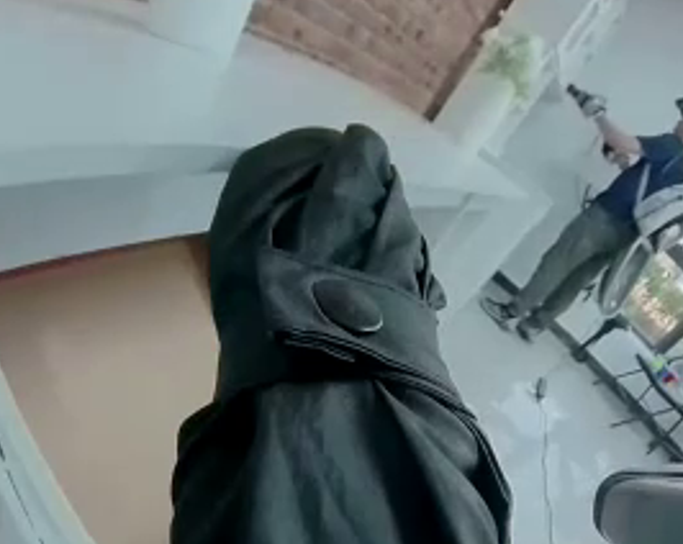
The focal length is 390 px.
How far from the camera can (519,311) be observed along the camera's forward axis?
2225 millimetres

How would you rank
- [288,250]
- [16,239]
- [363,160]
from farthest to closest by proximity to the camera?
1. [16,239]
2. [363,160]
3. [288,250]

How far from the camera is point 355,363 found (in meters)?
0.091

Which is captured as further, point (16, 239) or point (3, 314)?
point (3, 314)

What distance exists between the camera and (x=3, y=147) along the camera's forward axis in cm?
8.8

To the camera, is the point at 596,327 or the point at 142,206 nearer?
the point at 142,206

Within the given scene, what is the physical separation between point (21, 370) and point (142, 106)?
0.231 metres

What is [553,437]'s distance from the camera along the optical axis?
1.612m

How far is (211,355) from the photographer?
386mm

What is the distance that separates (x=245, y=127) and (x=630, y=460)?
272.4 centimetres

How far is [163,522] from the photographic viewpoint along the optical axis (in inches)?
10.25

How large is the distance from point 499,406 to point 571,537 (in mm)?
630

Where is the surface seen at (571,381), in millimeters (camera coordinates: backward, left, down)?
(-2234, -1497, 648)

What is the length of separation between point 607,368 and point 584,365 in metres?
0.202

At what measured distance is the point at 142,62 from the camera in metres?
0.218

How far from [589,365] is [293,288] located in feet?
10.531

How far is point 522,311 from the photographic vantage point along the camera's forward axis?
2214 mm

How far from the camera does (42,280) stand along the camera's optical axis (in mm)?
291

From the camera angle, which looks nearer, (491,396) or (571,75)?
(491,396)

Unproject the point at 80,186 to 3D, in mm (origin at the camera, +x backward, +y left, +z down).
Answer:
(-169, 122, -46)

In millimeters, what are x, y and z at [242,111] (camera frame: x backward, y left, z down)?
(-217, 54, -91)

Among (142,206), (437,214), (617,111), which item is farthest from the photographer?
(617,111)

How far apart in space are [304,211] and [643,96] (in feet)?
10.168
